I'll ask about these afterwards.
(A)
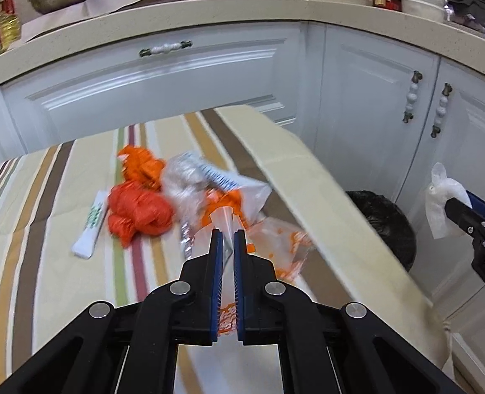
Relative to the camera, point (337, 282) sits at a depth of 206 mm.
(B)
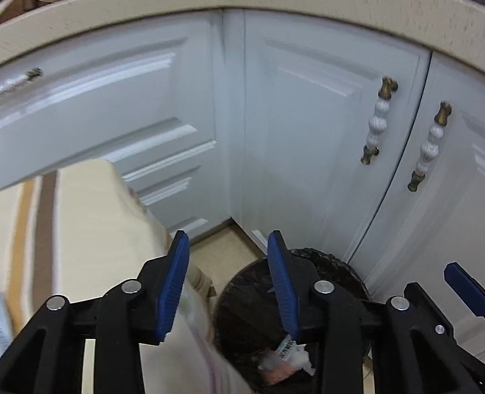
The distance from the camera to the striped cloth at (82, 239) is 206 mm.
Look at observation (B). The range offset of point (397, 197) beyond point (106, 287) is 145 mm.
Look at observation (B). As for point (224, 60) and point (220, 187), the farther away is point (220, 187).
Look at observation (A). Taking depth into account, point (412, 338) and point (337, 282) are 89 mm apart.
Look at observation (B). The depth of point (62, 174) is 275 mm.
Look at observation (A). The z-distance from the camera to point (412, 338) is 156 mm.
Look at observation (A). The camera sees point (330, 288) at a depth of 203 mm.
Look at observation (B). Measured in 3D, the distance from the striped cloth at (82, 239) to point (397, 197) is 385 mm.
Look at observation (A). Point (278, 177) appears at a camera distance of 315 mm.
